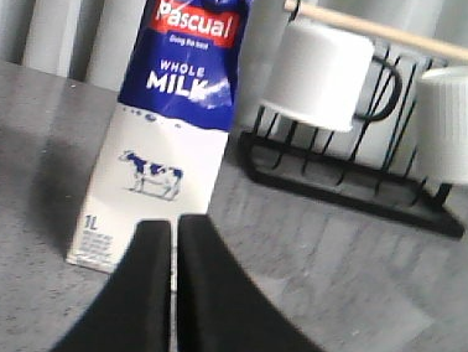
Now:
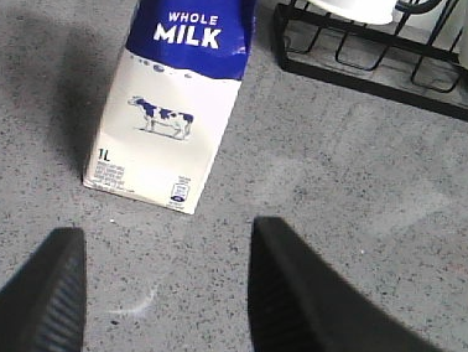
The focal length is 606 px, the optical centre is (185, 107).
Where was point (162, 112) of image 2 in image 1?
[152, 167]
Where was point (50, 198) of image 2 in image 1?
[32, 271]
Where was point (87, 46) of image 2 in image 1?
[64, 153]
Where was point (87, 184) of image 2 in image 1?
[70, 259]
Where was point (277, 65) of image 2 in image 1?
[248, 178]
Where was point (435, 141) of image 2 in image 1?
[409, 245]
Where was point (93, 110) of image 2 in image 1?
[73, 202]
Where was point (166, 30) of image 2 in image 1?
[158, 77]
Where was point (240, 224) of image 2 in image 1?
hidden
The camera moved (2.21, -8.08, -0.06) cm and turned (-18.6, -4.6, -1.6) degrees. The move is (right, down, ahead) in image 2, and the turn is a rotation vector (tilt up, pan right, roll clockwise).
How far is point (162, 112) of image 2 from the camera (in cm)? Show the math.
Same point in image 1: (152, 167)
Lens distortion: small
With the camera's turn undone = (152, 167) rotated by (18.6, 4.6, 1.6) degrees = (202, -33)
Disparity in y = -33 − 112 = -145 px
Pixels from centre = -33 − 107 = -140 px
Depth = (focal length × move down − pixels from centre × move ahead) / disparity = (606 × (-8.08) − (-140) × (-0.06)) / (-145) = (-4896.48 − 8.4) / (-145) = -4904.88 / (-145) = 33.8 cm
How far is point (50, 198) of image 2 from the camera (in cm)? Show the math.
Same point in image 1: (32, 271)
Lens distortion: small
With the camera's turn undone = (32, 271) rotated by (18.6, 4.6, 1.6) degrees = (86, 66)
Disparity in y = 66 − 198 = -132 px
Pixels from centre = 66 − 107 = -41 px
Depth = (focal length × move down − pixels from centre × move ahead) / disparity = (606 × (-8.08) − (-41) × (-0.06)) / (-132) = (-4896.48 − 2.46) / (-132) = -4898.94 / (-132) = 37.1 cm
